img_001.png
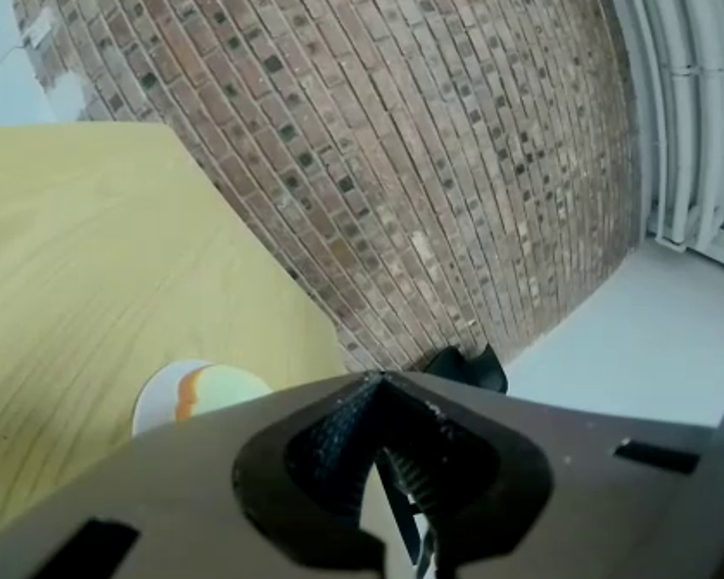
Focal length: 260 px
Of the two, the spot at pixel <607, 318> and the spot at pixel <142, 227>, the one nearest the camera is the spot at pixel <142, 227>.
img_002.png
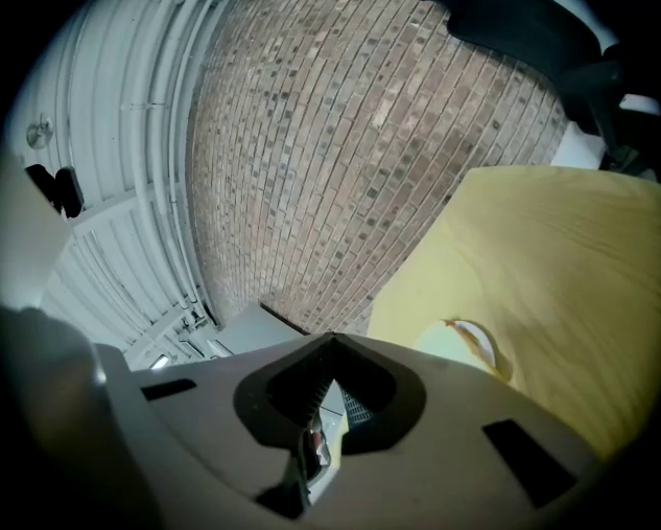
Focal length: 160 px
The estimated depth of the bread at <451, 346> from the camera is 17 centimeters.
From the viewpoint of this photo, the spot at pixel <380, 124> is 49 centimeters away.
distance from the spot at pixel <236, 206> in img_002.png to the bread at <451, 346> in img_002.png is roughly 131 centimeters
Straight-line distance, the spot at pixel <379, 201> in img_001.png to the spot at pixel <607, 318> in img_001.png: 157 centimeters.
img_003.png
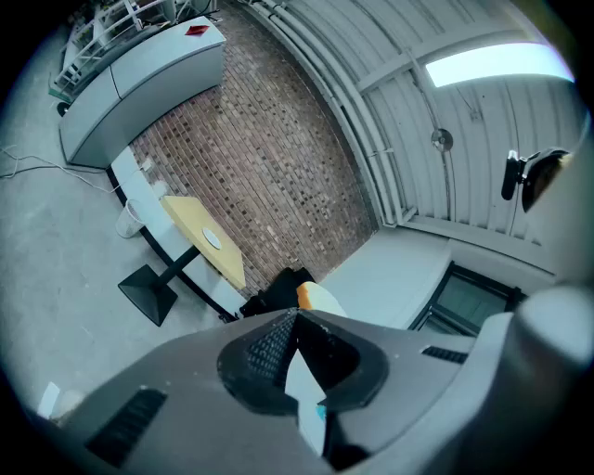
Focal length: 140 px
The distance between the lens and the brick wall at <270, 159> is 135 centimeters.
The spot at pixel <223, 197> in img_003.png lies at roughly 127 centimeters from the camera.
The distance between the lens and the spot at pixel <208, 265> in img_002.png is 171 centimeters.
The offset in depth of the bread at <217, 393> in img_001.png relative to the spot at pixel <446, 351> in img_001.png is -84 centimeters.
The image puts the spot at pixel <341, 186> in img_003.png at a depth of 174 centimeters.
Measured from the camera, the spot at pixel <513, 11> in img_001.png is 49 centimeters away.
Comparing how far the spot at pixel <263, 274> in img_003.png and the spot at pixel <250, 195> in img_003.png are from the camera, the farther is the spot at pixel <263, 274> in img_003.png.
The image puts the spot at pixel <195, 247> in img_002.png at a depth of 165 centimeters.
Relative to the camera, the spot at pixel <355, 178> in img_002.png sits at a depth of 65 centimeters.
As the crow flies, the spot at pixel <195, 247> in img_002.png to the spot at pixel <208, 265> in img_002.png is 29 centimeters.
